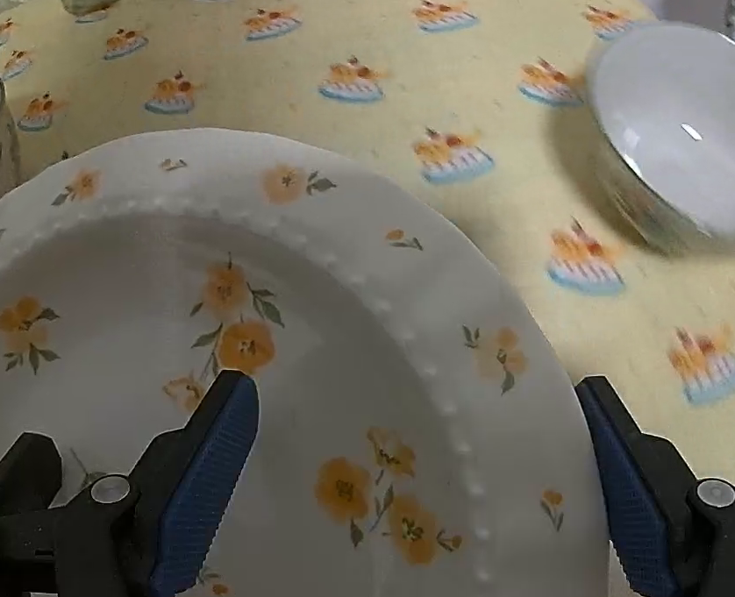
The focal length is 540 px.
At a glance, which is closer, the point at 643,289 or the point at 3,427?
the point at 3,427

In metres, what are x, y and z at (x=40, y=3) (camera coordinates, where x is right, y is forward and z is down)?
(-0.320, 0.389, -0.267)

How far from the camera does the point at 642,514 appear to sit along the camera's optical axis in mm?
76

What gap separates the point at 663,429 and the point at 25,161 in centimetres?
40.1

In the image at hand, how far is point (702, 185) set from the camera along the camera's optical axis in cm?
22.8

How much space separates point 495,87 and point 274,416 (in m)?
0.24

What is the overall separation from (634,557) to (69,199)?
6.14 inches

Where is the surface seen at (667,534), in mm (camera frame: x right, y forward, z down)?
(45, 68, 38)

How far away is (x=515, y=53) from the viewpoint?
0.30 meters

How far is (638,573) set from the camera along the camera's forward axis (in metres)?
0.07

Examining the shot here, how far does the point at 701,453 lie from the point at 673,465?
15.2 cm

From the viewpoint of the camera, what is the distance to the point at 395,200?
4.73 inches

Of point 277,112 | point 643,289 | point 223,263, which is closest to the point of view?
point 223,263

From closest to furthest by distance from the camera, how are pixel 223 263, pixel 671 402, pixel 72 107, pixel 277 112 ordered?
pixel 223 263
pixel 671 402
pixel 277 112
pixel 72 107

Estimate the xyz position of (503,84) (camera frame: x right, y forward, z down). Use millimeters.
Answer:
(77, 287, -123)

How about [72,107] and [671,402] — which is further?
[72,107]

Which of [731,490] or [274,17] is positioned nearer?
[731,490]

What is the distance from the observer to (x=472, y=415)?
0.331ft

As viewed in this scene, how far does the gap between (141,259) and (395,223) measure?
0.07 m

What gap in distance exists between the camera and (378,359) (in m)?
0.12

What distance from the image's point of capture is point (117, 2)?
368 mm

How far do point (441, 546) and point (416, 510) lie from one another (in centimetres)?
1.1

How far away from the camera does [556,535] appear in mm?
90
